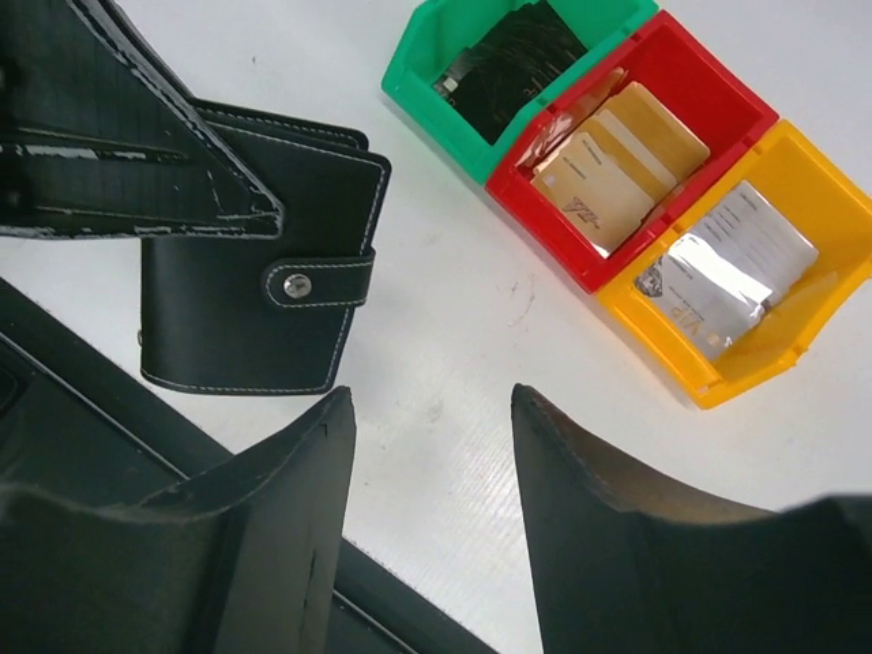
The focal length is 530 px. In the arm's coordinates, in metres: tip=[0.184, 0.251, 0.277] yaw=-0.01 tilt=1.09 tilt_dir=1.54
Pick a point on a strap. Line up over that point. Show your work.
Strap: pixel (294, 282)
Spot straight below the gripper: (424, 428)
Offset right in the picture ≈ -0.050 m
Offset up in the picture ≈ 0.045 m
Picture right, in the arm's axes = (cos(yaw), sin(yaw)) = (cos(-0.01), sin(-0.01)) = (1.000, -0.010)
Picture up, in the arm's axes = (-sin(yaw), cos(yaw)) = (0.010, 1.000)
Move = offset right × picture right + offset up × picture up = -0.050 × (1.000, -0.010) + 0.045 × (0.010, 1.000) = (-0.050, 0.045) m
Target = tip + move = (0.184, 0.251) + (-0.050, 0.045) = (0.134, 0.296) m
Distance to move = √((-0.050)² + 0.045²) = 0.067 m
Lined up to begin with (within 0.02 m)? 0.067 ≥ 0.02, so no
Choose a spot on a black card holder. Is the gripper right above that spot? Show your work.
Black card holder: pixel (243, 316)
Spot straight below the gripper: (424, 428)
Offset right in the picture ≈ -0.070 m
Offset up in the picture ≈ 0.033 m
Picture right, in the arm's axes = (cos(yaw), sin(yaw)) = (cos(-0.01), sin(-0.01)) = (1.000, -0.010)
Picture up, in the arm's axes = (-sin(yaw), cos(yaw)) = (0.010, 1.000)
Move = offset right × picture right + offset up × picture up = -0.070 × (1.000, -0.010) + 0.033 × (0.010, 1.000) = (-0.070, 0.034) m
Target = tip + move = (0.184, 0.251) + (-0.070, 0.034) = (0.114, 0.285) m
Distance to move = √((-0.070)² + 0.034²) = 0.078 m
Lined up (within 0.02 m)? 0.078 ≥ 0.02, so no
